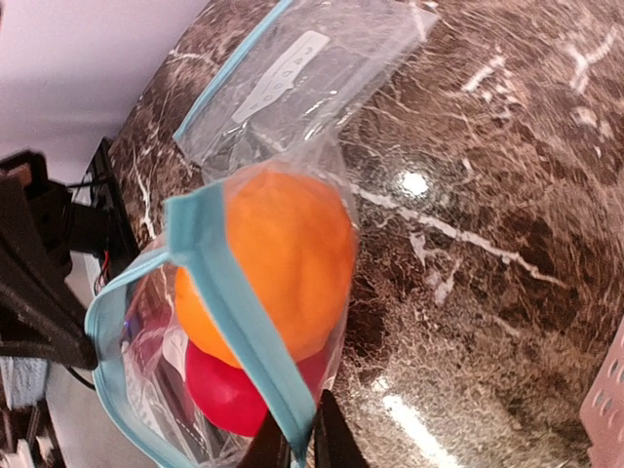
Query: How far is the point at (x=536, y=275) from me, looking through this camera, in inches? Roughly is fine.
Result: approximately 6 inches
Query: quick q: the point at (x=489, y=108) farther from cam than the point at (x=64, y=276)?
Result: yes
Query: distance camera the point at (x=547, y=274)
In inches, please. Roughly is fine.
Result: approximately 6 inches
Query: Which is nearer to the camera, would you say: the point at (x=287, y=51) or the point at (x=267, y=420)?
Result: the point at (x=267, y=420)
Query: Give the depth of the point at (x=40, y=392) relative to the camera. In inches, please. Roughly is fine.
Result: approximately 19 inches
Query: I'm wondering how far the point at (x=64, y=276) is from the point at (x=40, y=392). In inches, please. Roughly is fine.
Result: approximately 25 inches
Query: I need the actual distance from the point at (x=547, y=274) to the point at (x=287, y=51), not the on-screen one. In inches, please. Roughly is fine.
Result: approximately 11 inches
